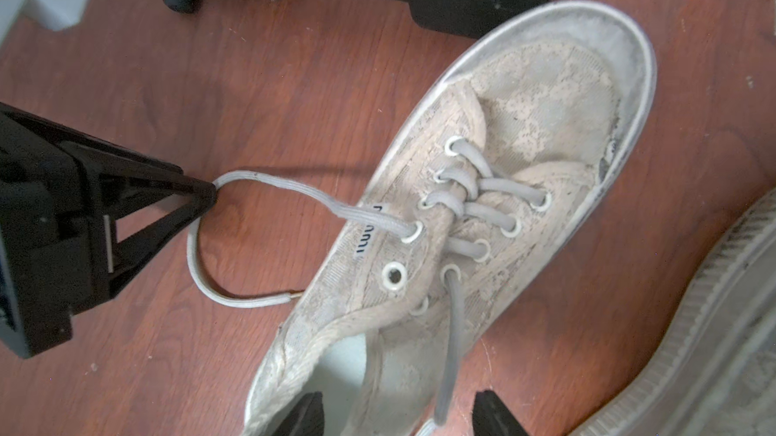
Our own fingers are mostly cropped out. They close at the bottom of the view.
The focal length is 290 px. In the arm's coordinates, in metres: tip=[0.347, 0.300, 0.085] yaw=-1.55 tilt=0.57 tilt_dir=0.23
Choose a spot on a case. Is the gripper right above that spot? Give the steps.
Case: pixel (457, 15)
Going straight down, the gripper lands at: (419, 351)
Error right in the image: about 0.021 m
Error up in the image: about 0.165 m
Image right, in the arm's axes = (cos(yaw), sin(yaw)) = (cos(-1.55), sin(-1.55)) = (0.021, -1.000)
Image up, in the arm's axes = (-sin(yaw), cos(yaw)) = (1.000, 0.021)
Move = error right * image right + error up * image up = 0.021 * (0.021, -1.000) + 0.165 * (1.000, 0.021) = (0.165, -0.018) m
Target = tip + move = (0.347, 0.300) + (0.165, -0.018) = (0.512, 0.282) m
Length of the move = sqrt(0.165^2 + (-0.018)^2) = 0.166 m
Lined up (within 0.02 m)? 0.166 >= 0.02, so no
